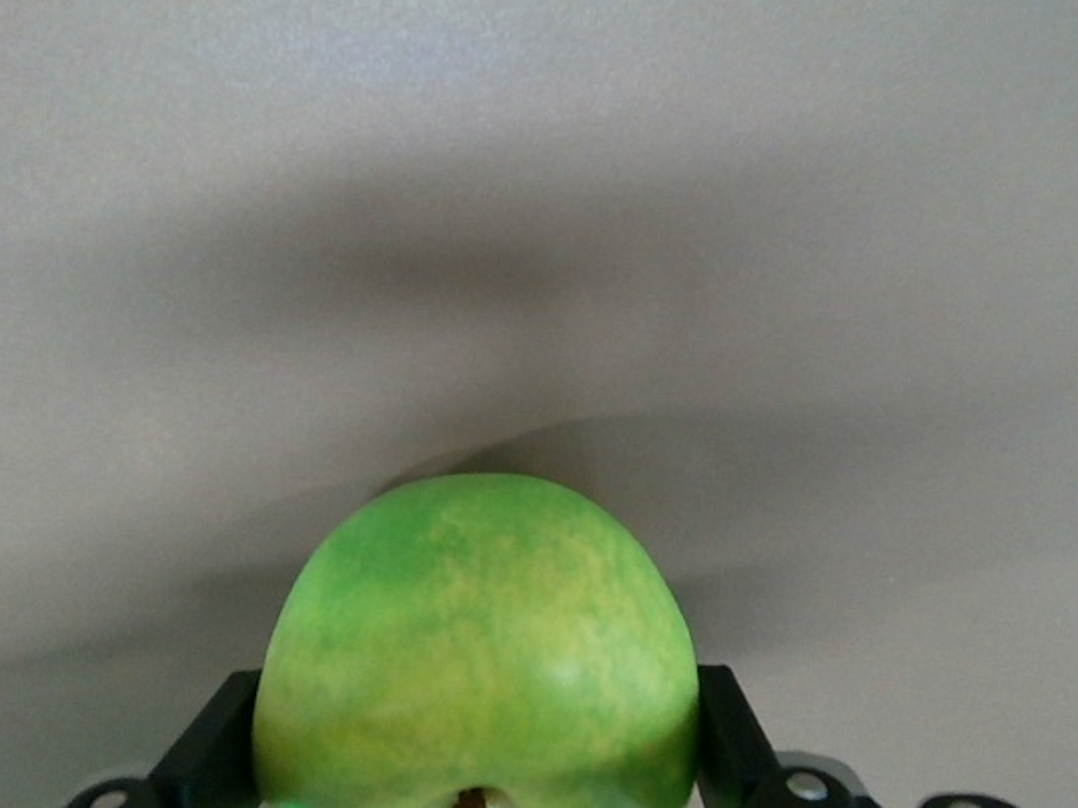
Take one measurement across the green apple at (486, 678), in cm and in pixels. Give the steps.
Real size ≈ 7.2 cm
Edges: (261, 678), (696, 678)
Size in pixels = 696 − 261 = 435 px
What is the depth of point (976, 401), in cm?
17.2
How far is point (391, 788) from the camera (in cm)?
11.4
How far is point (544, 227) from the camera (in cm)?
15.3
